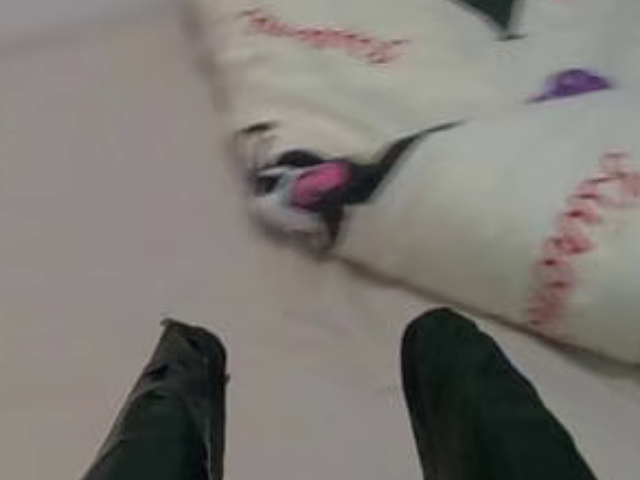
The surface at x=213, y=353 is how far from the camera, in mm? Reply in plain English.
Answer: From where the picture was taken, the surface at x=213, y=353 is about 99 millimetres away.
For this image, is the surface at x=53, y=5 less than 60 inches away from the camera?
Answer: Yes
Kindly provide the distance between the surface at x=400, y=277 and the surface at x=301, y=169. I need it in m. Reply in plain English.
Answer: A string stretched from the surface at x=400, y=277 to the surface at x=301, y=169 would measure 0.102 metres.
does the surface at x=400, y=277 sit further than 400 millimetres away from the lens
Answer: Yes
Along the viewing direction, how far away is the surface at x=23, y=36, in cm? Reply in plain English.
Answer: Seen from the camera, the surface at x=23, y=36 lies at a depth of 91.3 centimetres.
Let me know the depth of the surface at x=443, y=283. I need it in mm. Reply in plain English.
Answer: Measured from the camera, the surface at x=443, y=283 is 594 millimetres away.
